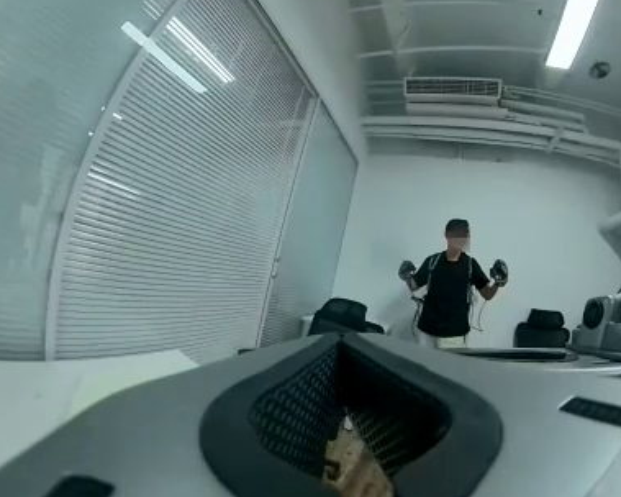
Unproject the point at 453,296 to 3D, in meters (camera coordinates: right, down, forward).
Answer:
(1.021, 0.369, 1.625)

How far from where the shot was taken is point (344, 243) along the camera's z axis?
7.837 ft

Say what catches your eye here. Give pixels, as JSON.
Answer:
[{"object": "table", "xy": [25, 396]}]

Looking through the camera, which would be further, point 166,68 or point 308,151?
point 308,151

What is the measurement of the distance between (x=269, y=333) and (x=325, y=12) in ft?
7.367

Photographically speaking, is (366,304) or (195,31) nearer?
(195,31)

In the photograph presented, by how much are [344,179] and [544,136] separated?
1941 millimetres

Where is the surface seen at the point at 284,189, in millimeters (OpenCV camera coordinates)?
(-159, -348, 1438)

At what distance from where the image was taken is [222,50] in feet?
2.688

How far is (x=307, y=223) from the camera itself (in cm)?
173.0

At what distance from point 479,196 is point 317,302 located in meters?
1.858

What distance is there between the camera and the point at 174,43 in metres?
0.648

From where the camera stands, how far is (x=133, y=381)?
0.619 m

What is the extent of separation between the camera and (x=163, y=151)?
30.28 inches

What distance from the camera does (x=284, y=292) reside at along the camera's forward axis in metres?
1.627

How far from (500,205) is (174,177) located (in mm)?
2614

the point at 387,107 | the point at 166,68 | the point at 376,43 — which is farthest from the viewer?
the point at 387,107

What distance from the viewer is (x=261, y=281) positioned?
4.647 ft
